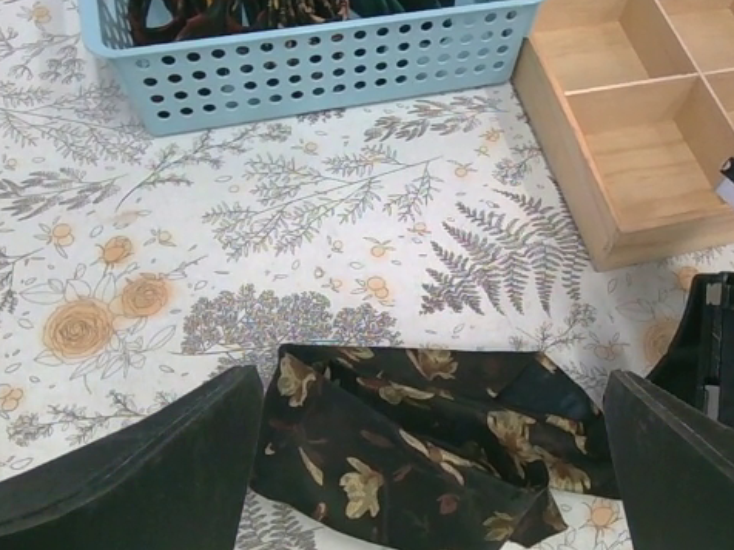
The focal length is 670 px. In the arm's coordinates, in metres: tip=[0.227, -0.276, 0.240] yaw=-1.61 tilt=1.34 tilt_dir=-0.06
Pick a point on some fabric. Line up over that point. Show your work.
Fabric: at (421, 439)
Going straight down, the gripper lands at: (397, 520)
Gap right in the image ≈ 0.011 m
Gap up in the image ≈ 0.038 m
Image right, in the arm's axes = (cos(yaw), sin(yaw)) = (cos(-1.61), sin(-1.61)) = (-0.039, -0.999)
Image up, in the arm's axes = (-sin(yaw), cos(yaw)) = (0.999, -0.039)
Move = gap right · image right + gap up · image up = 0.011 · (-0.039, -0.999) + 0.038 · (0.999, -0.039) = (0.038, -0.012) m
Goal = tip + move = (0.227, -0.276) + (0.038, -0.012) = (0.265, -0.288) m
Length of the move = √(0.038² + (-0.012)²) = 0.040 m
Lined up before moving (within 0.02 m)? 0.040 ≥ 0.02, so no
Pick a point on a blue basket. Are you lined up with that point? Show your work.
Blue basket: at (218, 82)
Going straight down, the gripper lands at: (397, 520)
Gap right in the image ≈ -0.126 m
Gap up in the image ≈ 0.266 m
Image right, in the arm's axes = (cos(yaw), sin(yaw)) = (cos(-1.61), sin(-1.61)) = (-0.039, -0.999)
Image up, in the arm's axes = (-sin(yaw), cos(yaw)) = (0.999, -0.039)
Move = gap right · image right + gap up · image up = -0.126 · (-0.039, -0.999) + 0.266 · (0.999, -0.039) = (0.271, 0.116) m
Goal = tip + move = (0.227, -0.276) + (0.271, 0.116) = (0.498, -0.160) m
Length of the move = √(0.271² + 0.116²) = 0.295 m
Lined up (within 0.02 m)? 0.295 ≥ 0.02, so no
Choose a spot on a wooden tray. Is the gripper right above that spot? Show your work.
Wooden tray: at (680, 46)
Going straight down, the gripper lands at: (397, 520)
Gap right in the image ≈ 0.194 m
Gap up in the image ≈ 0.336 m
Image right, in the arm's axes = (cos(yaw), sin(yaw)) = (cos(-1.61), sin(-1.61)) = (-0.039, -0.999)
Image up, in the arm's axes = (-sin(yaw), cos(yaw)) = (0.999, -0.039)
Move = gap right · image right + gap up · image up = 0.194 · (-0.039, -0.999) + 0.336 · (0.999, -0.039) = (0.328, -0.207) m
Goal = tip + move = (0.227, -0.276) + (0.328, -0.207) = (0.555, -0.483) m
Length of the move = √(0.328² + (-0.207)²) = 0.388 m
Lined up (within 0.02 m)? 0.388 ≥ 0.02, so no
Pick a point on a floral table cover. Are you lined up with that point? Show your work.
Floral table cover: at (50, 262)
Going straight down, the gripper lands at: (397, 520)
Gap right in the image ≈ -0.219 m
Gap up in the image ≈ 0.155 m
Image right, in the arm's axes = (cos(yaw), sin(yaw)) = (cos(-1.61), sin(-1.61)) = (-0.039, -0.999)
Image up, in the arm's axes = (-sin(yaw), cos(yaw)) = (0.999, -0.039)
Move = gap right · image right + gap up · image up = -0.219 · (-0.039, -0.999) + 0.155 · (0.999, -0.039) = (0.163, 0.213) m
Goal = tip + move = (0.227, -0.276) + (0.163, 0.213) = (0.390, -0.063) m
Length of the move = √(0.163² + 0.213²) = 0.268 m
Lined up (within 0.02 m)? 0.268 ≥ 0.02, so no
